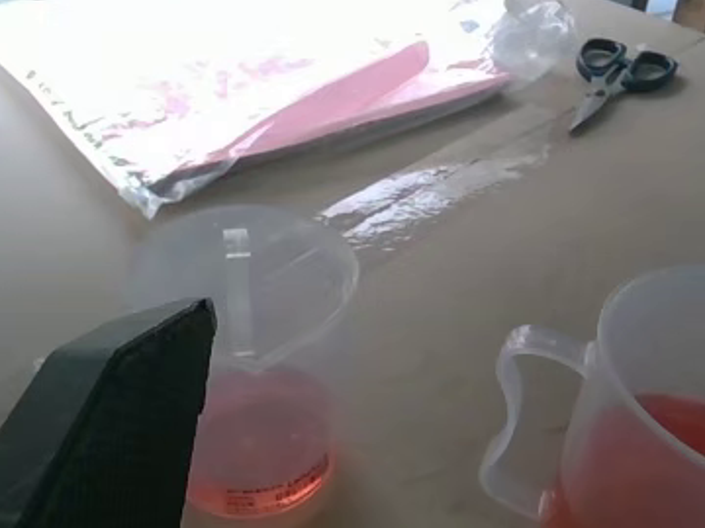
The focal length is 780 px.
Of the spot at pixel (x=116, y=176) and the spot at pixel (x=4, y=79), the one farther from the camera is the spot at pixel (x=4, y=79).
Of the spot at pixel (x=249, y=519) and the spot at pixel (x=118, y=153), the one farther from the camera is the spot at pixel (x=118, y=153).
Of the spot at pixel (x=143, y=132) and the spot at pixel (x=433, y=458), the one farther from the camera is the spot at pixel (x=143, y=132).
The spot at pixel (x=506, y=173) has a depth from the camera of 0.484 m.
Between the spot at pixel (x=4, y=79) and the spot at pixel (x=249, y=519), the distance is 0.419 m.
